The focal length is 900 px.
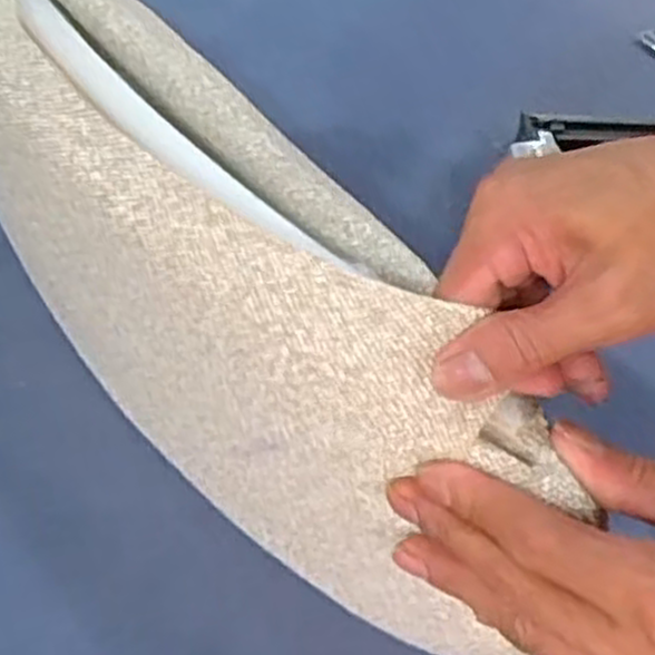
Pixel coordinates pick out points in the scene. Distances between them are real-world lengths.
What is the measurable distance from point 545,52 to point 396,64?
126 millimetres

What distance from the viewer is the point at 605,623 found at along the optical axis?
26.2cm

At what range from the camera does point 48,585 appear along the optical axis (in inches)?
19.08

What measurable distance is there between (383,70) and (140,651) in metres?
0.459

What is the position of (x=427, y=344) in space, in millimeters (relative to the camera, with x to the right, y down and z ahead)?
(33, 5, 292)

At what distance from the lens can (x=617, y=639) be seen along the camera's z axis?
258mm

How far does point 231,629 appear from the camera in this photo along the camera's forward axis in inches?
18.19

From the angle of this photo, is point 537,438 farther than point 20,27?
No

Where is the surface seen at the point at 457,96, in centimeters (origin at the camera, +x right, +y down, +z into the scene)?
(10.1, -18.1, 68.4)

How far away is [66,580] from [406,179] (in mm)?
322

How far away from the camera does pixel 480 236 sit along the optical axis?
0.279 meters

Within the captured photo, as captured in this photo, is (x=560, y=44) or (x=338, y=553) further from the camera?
(x=560, y=44)

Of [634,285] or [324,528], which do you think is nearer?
[634,285]

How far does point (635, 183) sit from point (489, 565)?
0.127 meters

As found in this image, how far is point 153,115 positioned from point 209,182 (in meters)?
0.055

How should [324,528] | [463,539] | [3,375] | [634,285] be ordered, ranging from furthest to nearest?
[3,375] → [324,528] → [463,539] → [634,285]

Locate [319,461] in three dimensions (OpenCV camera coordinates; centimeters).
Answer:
(-0.2, 4.9, 34.0)

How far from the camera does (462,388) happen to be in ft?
0.934

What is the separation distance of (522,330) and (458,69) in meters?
0.487

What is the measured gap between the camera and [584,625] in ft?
0.881

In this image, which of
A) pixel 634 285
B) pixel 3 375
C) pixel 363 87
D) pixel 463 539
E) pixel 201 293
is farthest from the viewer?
pixel 363 87

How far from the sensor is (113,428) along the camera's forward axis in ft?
1.735

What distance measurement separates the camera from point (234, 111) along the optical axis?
378mm
